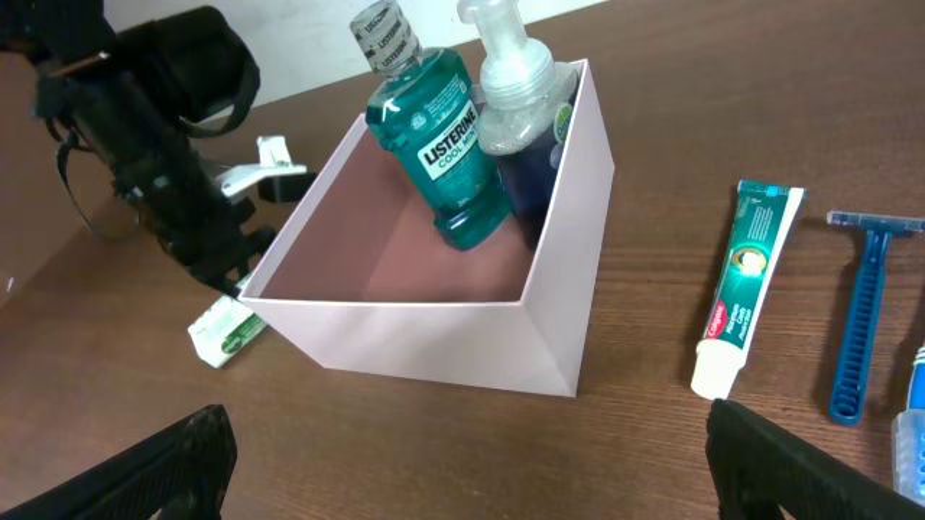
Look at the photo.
**Which half of the picture (left or right) would you mask so that the toothpaste tube seen at (x=769, y=202) stays visible?**
left

**If the camera were level and pointing due south, would the toothpaste tube seen at (x=769, y=202) be toward the east or west?**
west

**Would nudging the blue razor seen at (x=882, y=226) a little to the left in the camera's view make the gap between the blue razor seen at (x=882, y=226) and the gripper larger or smaller?**
smaller

